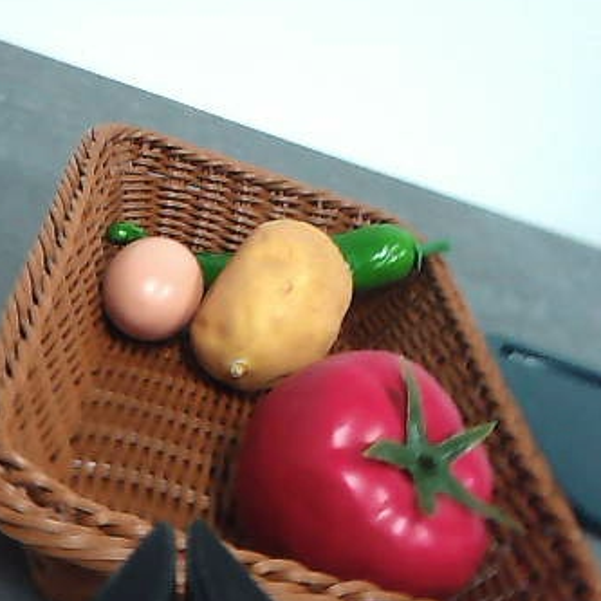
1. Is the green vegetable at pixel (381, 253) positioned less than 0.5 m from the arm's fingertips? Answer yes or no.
Yes.
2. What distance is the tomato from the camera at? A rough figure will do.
~0.24 m.
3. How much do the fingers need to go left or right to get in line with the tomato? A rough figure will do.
Right 0.05 m.
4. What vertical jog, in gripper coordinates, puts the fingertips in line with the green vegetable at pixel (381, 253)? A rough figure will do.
Down 0.03 m.
